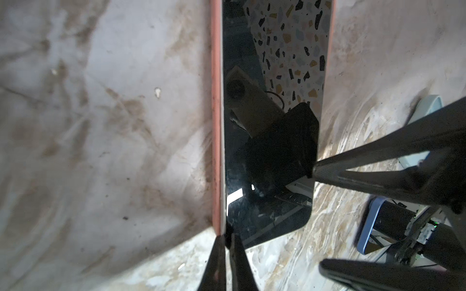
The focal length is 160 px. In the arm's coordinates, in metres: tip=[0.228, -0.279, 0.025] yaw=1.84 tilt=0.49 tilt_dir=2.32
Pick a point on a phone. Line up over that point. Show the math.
Phone: at (270, 37)
Spot straight below the gripper: (217, 229)
Gap right in the image: about 0.032 m
Gap up in the image: about 0.108 m
Image right, in the arm's axes = (cos(yaw), sin(yaw)) = (cos(1.84), sin(1.84)) = (-0.266, 0.964)
Image up, in the arm's axes = (-sin(yaw), cos(yaw)) = (-0.964, -0.266)
Move = gap right * image right + gap up * image up = 0.032 * (-0.266, 0.964) + 0.108 * (-0.964, -0.266) = (-0.113, 0.002) m
Target = tip + move = (0.228, -0.279) + (-0.113, 0.002) = (0.115, -0.277) m
Length of the move = sqrt((-0.113)^2 + 0.002^2) = 0.113 m
Lined up before moving (within 0.02 m)? 0.113 >= 0.02, so no
